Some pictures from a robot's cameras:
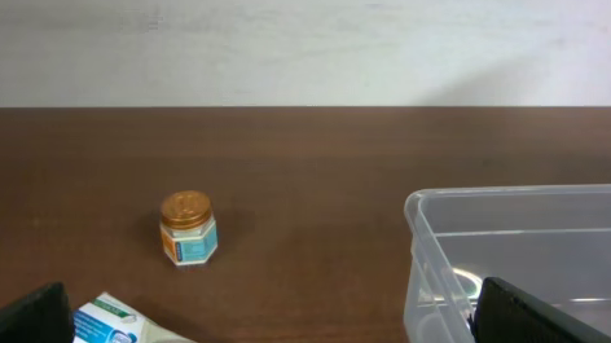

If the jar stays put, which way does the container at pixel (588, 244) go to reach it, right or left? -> Left.
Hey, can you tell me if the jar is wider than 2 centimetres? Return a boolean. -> True
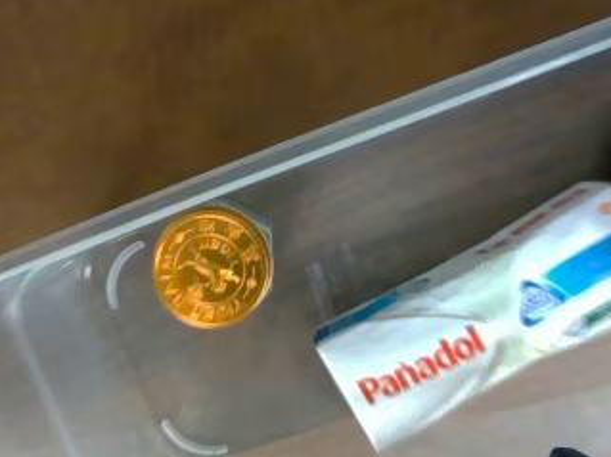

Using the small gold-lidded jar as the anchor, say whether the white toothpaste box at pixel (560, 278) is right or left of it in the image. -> Right.
